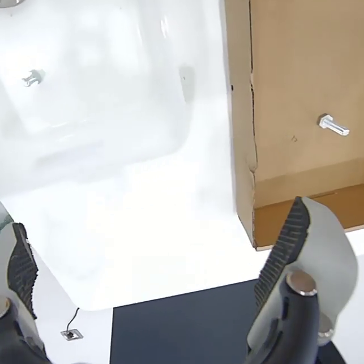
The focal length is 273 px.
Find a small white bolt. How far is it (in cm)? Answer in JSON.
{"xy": [334, 125], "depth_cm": 27.4}
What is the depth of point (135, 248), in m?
0.391
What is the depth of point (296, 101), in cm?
27.2
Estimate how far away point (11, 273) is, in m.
0.095
